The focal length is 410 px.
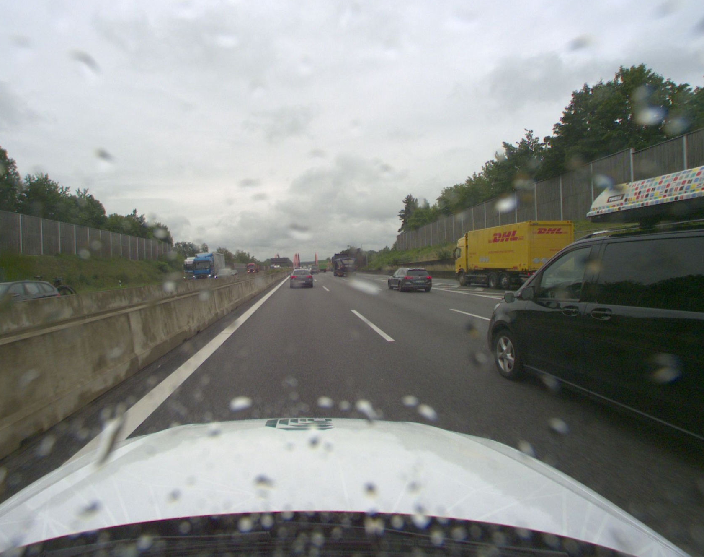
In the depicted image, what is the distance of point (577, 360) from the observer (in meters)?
4.49

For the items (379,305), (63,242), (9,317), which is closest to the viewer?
(9,317)

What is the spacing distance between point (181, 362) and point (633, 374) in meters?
5.57

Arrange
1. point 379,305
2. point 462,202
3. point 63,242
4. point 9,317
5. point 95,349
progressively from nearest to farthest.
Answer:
point 95,349, point 9,317, point 379,305, point 63,242, point 462,202

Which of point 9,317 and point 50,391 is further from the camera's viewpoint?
point 9,317

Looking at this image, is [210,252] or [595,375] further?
[210,252]

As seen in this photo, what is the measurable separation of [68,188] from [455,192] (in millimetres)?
67228

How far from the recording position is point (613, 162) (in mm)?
34458

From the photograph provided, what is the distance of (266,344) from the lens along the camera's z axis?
25.7ft

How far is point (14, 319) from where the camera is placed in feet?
27.4

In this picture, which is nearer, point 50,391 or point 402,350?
point 50,391

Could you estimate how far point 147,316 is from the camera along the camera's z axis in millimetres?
6397

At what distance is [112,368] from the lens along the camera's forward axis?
490 centimetres

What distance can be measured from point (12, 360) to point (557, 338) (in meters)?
5.51

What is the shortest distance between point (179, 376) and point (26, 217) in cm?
5554

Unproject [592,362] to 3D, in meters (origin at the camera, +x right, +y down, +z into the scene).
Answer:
(2.18, 0.76, 4.19)

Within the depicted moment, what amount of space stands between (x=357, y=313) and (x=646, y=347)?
9889mm

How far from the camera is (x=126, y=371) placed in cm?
537

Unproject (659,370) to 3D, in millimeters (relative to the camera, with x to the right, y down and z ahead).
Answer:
(2332, 697, 3572)

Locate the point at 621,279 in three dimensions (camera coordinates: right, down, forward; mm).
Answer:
(2396, -2, 4108)

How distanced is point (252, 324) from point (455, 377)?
20.5 feet

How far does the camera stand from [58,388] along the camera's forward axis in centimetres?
380

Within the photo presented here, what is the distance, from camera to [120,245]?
7117 cm
